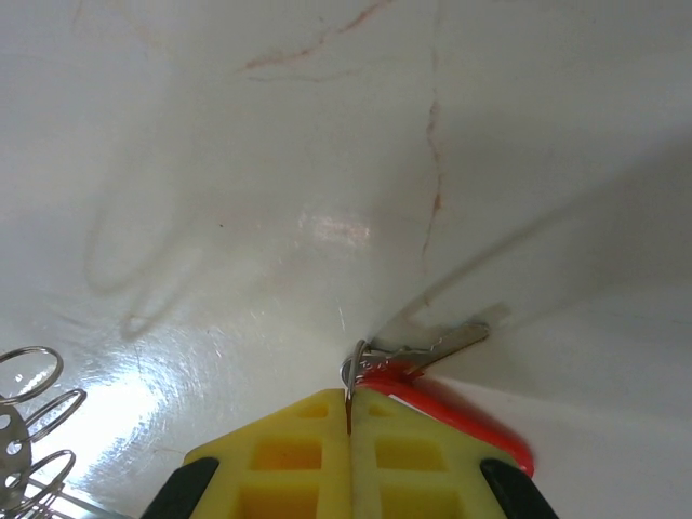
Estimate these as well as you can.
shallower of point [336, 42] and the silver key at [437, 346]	point [336, 42]
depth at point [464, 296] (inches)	3.4
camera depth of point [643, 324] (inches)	3.0
